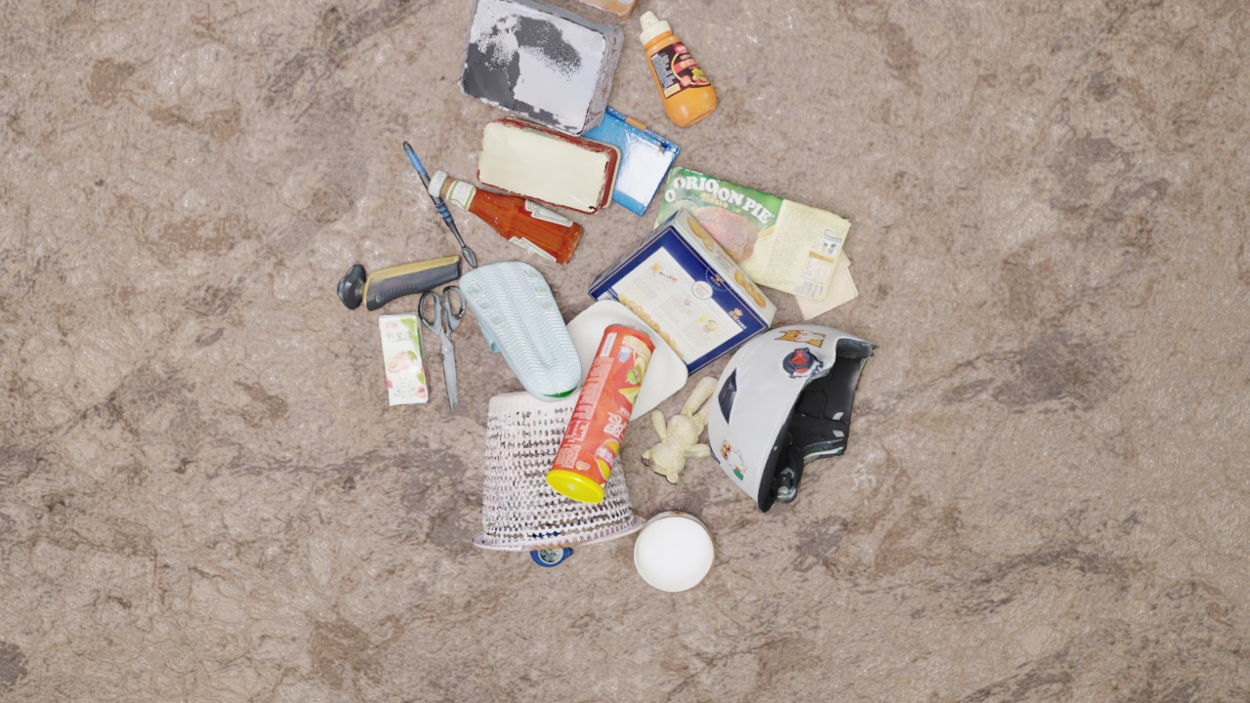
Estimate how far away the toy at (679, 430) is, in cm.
123.8
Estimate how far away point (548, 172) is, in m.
1.09
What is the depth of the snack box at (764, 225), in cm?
116.8
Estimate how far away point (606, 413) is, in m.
1.05
